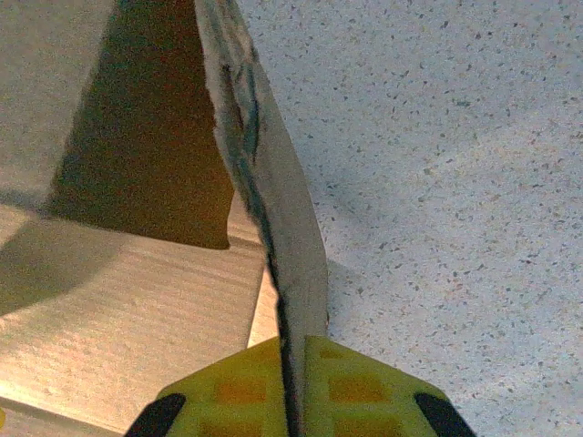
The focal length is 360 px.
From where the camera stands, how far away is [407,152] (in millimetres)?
215

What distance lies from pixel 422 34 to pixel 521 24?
0.055 metres

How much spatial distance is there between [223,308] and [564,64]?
0.252m

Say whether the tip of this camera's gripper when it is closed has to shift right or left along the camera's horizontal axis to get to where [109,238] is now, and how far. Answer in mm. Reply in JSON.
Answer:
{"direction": "left", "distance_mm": 125}

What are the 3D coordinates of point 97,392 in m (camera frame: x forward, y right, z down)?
(0.252, -0.139, 0.122)

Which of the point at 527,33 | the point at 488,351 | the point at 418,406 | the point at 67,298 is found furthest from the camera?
the point at 67,298

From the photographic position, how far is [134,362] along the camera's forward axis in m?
0.247

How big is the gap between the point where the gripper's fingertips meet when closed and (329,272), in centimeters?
13.6

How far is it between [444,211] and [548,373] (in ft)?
0.398

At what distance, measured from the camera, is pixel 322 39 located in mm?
213

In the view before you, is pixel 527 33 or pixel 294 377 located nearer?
pixel 294 377

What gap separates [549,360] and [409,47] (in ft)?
0.690

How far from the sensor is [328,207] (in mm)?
223

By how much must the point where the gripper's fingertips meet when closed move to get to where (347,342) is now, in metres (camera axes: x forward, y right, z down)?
(0.137, 0.034, 0.044)

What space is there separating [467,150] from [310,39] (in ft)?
0.380

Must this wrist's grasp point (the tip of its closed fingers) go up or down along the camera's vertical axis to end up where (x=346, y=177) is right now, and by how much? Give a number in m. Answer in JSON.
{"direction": "up", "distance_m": 0.062}

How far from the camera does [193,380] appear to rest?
2.66 inches

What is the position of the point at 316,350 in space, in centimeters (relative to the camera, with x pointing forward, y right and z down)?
(8.0, 0.5, 2.9)

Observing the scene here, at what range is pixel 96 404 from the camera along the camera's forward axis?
25.3 cm

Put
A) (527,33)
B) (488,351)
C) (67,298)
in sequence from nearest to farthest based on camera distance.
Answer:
(527,33), (488,351), (67,298)

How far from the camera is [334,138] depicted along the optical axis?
8.60 inches

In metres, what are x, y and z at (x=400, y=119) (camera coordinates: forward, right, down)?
(0.214, 0.065, -0.062)

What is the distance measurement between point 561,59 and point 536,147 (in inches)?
1.97

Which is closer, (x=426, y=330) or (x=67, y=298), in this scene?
(x=426, y=330)

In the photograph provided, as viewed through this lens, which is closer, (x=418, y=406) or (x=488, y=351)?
(x=418, y=406)

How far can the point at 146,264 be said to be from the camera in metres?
0.238

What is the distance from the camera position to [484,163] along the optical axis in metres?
0.211
